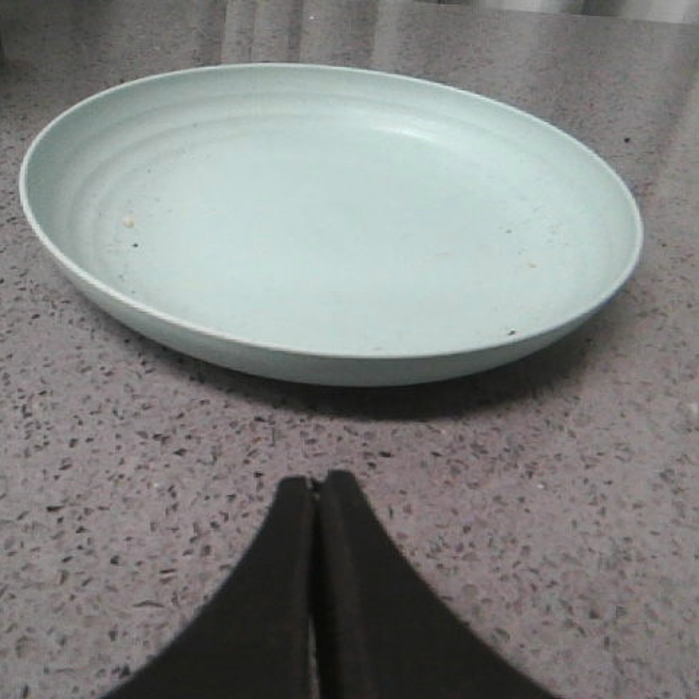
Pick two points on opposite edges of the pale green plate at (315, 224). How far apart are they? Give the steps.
Actual size ≈ 18.5 cm
Opposite edges: (21, 197), (638, 253)
Size in the image = √((638 − 21)² + (253 − 197)²) = 620 px
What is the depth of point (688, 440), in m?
0.194
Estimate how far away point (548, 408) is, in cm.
20.0
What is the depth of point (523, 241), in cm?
26.1
